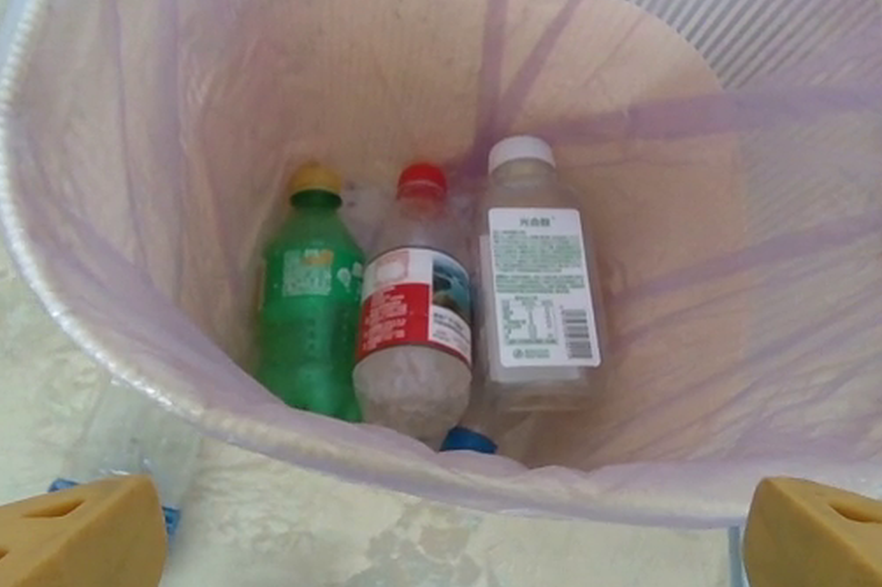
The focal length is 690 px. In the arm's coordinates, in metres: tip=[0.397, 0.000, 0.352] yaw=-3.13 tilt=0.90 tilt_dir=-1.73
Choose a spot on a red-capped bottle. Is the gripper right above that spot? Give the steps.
Red-capped bottle: at (413, 317)
Going straight down, the gripper lands at: (337, 552)
Error right in the picture ≈ 0.027 m
Error up in the picture ≈ 0.111 m
Picture right, in the arm's axes = (cos(yaw), sin(yaw)) = (cos(-3.13), sin(-3.13)) = (-1.000, -0.012)
Picture up, in the arm's axes = (-sin(yaw), cos(yaw)) = (0.012, -1.000)
Move = error right · picture right + error up · picture up = 0.027 · (-1.000, -0.012) + 0.111 · (0.012, -1.000) = (-0.026, -0.111) m
Goal = tip + move = (0.397, 0.000) + (-0.026, -0.111) = (0.371, -0.111) m
Length of the move = √((-0.026)² + (-0.111)²) = 0.114 m
Lined up (within 0.02 m)? 0.114 ≥ 0.02, so no
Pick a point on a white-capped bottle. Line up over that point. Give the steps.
White-capped bottle: at (538, 290)
Going straight down, the gripper lands at: (337, 552)
Error right in the picture ≈ 0.094 m
Error up in the picture ≈ 0.129 m
Picture right, in the arm's axes = (cos(yaw), sin(yaw)) = (cos(-3.13), sin(-3.13)) = (-1.000, -0.012)
Picture up, in the arm's axes = (-sin(yaw), cos(yaw)) = (0.012, -1.000)
Move = error right · picture right + error up · picture up = 0.094 · (-1.000, -0.012) + 0.129 · (0.012, -1.000) = (-0.092, -0.130) m
Goal = tip + move = (0.397, 0.000) + (-0.092, -0.130) = (0.305, -0.130) m
Length of the move = √((-0.092)² + (-0.130)²) = 0.159 m
Lined up to begin with (within 0.02 m)? 0.159 ≥ 0.02, so no
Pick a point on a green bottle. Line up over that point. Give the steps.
Green bottle: at (308, 310)
Going straight down, the gripper lands at: (337, 552)
Error right in the picture ≈ -0.027 m
Error up in the picture ≈ 0.122 m
Picture right, in the arm's axes = (cos(yaw), sin(yaw)) = (cos(-3.13), sin(-3.13)) = (-1.000, -0.012)
Picture up, in the arm's axes = (-sin(yaw), cos(yaw)) = (0.012, -1.000)
Move = error right · picture right + error up · picture up = -0.027 · (-1.000, -0.012) + 0.122 · (0.012, -1.000) = (0.028, -0.122) m
Goal = tip + move = (0.397, 0.000) + (0.028, -0.122) = (0.425, -0.122) m
Length of the move = √(0.028² + (-0.122)²) = 0.125 m
Lined up to begin with (within 0.02 m)? 0.125 ≥ 0.02, so no
